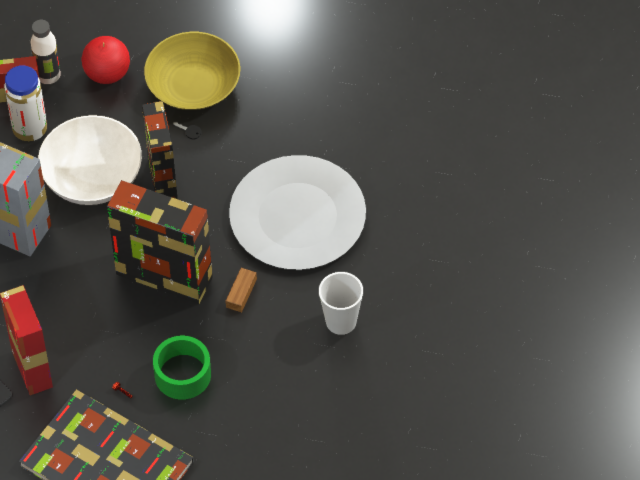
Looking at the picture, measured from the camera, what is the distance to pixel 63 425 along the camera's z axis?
433.9cm

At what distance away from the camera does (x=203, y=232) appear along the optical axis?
14.296 ft

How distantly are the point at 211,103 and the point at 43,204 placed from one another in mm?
375

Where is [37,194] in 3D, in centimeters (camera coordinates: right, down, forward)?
(-46.8, -7.5, 445.2)

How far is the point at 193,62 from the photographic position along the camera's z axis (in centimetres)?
474.5

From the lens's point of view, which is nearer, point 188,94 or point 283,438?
point 283,438

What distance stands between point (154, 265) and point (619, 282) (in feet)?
2.55

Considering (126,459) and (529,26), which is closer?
(126,459)

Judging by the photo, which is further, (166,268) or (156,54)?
(156,54)

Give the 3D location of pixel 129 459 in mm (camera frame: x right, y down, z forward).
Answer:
(-305, 351, 4304)

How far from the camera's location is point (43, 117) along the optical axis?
4631 millimetres

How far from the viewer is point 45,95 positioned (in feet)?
15.47

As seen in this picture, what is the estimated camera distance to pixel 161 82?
471.5 centimetres

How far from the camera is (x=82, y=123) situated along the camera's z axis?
4625 millimetres

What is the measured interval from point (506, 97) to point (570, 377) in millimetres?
571

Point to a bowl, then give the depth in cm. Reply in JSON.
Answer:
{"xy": [192, 70], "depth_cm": 473.7}

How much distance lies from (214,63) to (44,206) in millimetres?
443

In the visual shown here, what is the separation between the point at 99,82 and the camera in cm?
469.8
